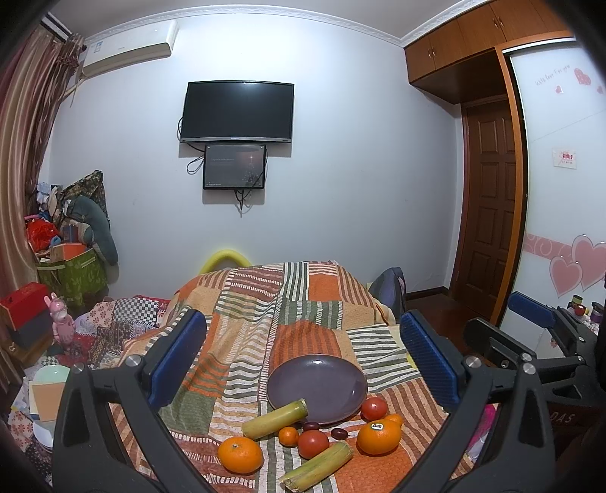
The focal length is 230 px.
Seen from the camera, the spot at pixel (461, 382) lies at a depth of 56 mm.
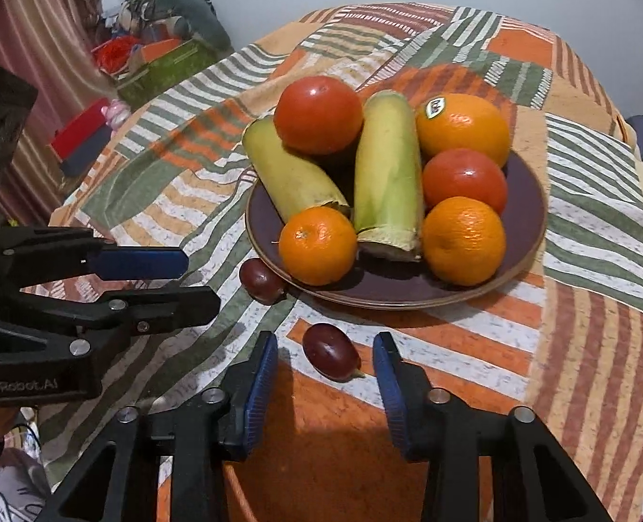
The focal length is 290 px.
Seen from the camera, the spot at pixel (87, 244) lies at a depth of 119 mm.
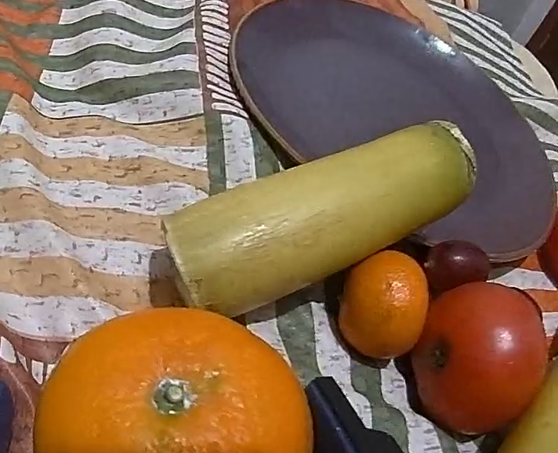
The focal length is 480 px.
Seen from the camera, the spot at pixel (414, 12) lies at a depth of 367 mm.
